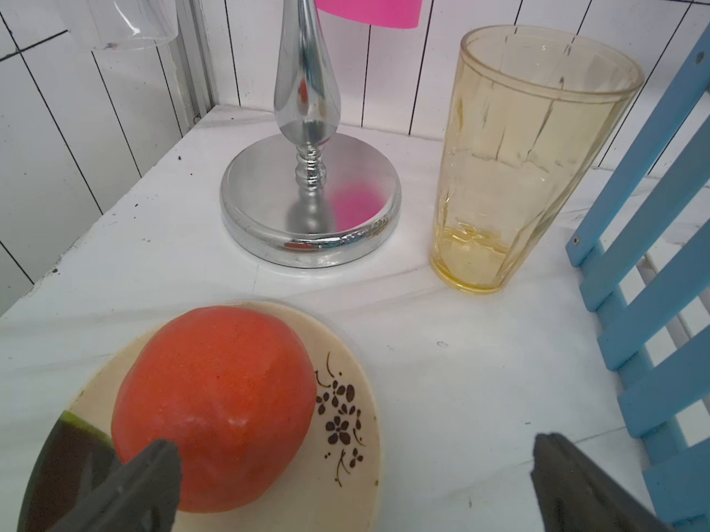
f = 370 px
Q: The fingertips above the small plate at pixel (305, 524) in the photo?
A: yes
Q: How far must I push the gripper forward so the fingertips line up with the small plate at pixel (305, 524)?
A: 2.6 centimetres
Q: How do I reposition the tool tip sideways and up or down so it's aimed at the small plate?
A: left: 1.5 centimetres, down: 8.3 centimetres
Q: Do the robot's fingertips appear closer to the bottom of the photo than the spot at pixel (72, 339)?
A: yes
